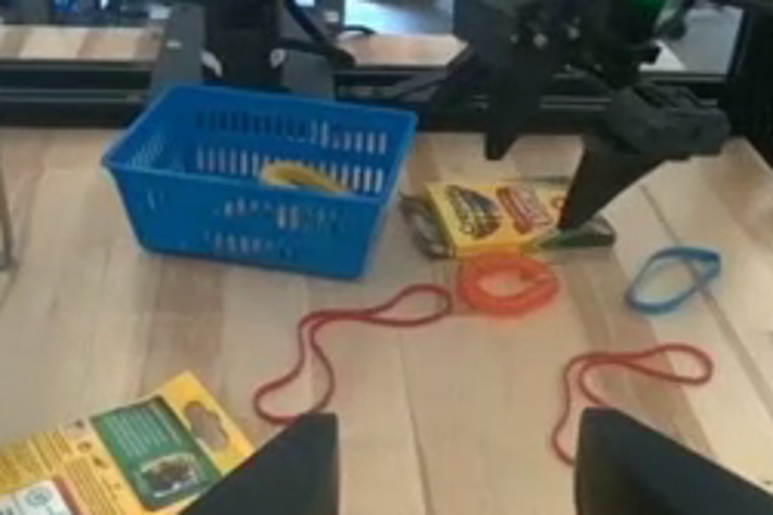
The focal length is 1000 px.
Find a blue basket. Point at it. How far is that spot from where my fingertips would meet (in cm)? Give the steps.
Where the fingertips would meet: at (471, 455), depth ≈ 11.0 cm
Blue basket: at (210, 134), depth ≈ 61.6 cm
Forward = object depth − fingertip depth = 61.6 − 11.0 = 50.6 cm
Right of the fingertips ≈ -11.4 cm
Down from the fingertips ≈ -10.9 cm
Straight-line distance = √(forward² + right² + down²) = √(50.6² + (-11.4)² + (-10.9)²) = 53.0 cm
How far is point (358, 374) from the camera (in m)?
0.476
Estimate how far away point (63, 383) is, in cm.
46.0
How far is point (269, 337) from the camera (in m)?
0.498
